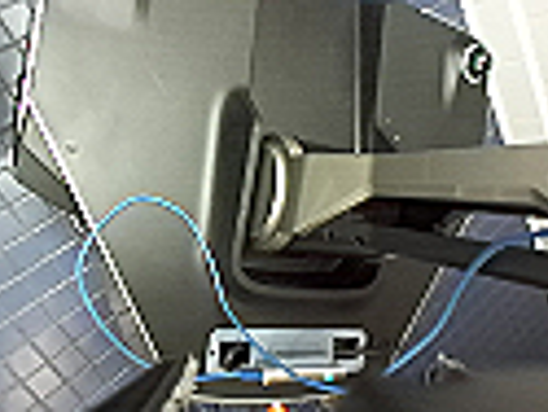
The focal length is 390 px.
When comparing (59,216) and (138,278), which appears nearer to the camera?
(138,278)

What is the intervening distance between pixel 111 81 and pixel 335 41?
324 mm

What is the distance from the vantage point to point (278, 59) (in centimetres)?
52.2

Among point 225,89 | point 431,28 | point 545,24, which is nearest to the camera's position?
point 225,89

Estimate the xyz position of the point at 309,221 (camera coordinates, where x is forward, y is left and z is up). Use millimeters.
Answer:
(354, -30, -14)

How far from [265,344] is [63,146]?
306 mm

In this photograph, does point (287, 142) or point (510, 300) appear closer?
point (287, 142)

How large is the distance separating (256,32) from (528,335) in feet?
4.164

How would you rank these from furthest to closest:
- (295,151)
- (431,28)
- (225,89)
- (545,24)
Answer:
(545,24) → (431,28) → (225,89) → (295,151)

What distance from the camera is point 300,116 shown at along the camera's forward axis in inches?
20.79

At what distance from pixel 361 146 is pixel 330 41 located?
0.504 ft

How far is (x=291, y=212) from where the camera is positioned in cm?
37.5

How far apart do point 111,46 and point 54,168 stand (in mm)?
138

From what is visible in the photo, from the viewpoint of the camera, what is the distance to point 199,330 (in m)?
0.425

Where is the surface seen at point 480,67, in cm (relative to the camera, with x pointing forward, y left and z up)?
(62.5, -30.6, 20.6)

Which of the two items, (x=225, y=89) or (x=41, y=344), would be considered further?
(x=41, y=344)

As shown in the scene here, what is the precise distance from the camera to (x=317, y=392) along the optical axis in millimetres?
478

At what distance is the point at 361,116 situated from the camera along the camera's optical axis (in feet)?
1.864

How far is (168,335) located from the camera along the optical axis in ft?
1.337

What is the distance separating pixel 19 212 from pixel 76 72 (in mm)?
363

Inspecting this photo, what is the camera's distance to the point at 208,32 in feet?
1.451

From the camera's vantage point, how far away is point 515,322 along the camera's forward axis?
1236mm

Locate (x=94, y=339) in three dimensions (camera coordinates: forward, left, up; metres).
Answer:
(0.691, 0.332, -0.248)
